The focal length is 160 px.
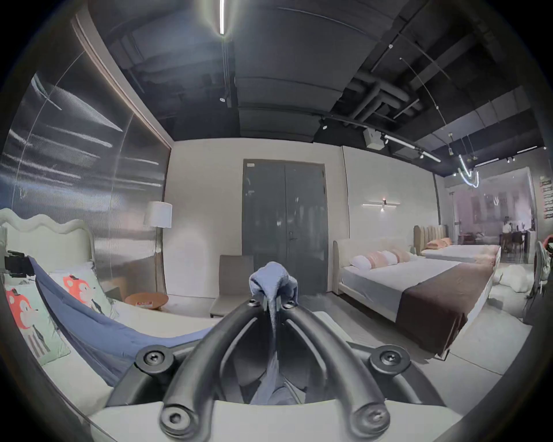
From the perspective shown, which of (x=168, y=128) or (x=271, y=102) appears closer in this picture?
(x=271, y=102)

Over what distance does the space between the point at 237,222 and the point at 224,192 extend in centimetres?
52.8

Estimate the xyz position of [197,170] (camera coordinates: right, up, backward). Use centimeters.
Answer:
(-133.8, 86.8, -247.0)

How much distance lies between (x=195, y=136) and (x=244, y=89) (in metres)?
1.481

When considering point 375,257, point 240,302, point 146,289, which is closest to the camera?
point 240,302

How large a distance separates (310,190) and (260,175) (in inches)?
34.69

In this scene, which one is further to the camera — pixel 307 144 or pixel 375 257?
pixel 307 144

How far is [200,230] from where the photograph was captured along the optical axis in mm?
2403

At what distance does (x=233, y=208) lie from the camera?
2.518m

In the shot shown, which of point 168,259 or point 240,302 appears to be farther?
point 168,259

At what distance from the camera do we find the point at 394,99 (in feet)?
6.469

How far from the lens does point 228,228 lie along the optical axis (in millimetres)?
2483

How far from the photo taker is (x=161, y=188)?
89.15 inches

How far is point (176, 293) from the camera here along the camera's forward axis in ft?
7.353

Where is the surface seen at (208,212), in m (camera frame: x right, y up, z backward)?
(-1.074, 0.154, -2.449)

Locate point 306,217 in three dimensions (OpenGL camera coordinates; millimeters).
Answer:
(498, 80, -2687)

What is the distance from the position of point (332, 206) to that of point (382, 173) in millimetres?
1541

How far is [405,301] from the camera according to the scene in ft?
3.615

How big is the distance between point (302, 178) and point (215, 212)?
5.107 ft

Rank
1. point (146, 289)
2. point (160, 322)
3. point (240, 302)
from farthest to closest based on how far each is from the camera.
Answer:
point (146, 289), point (240, 302), point (160, 322)

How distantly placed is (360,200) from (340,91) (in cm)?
197.9

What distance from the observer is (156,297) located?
1297mm

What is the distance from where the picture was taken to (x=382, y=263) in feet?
7.089
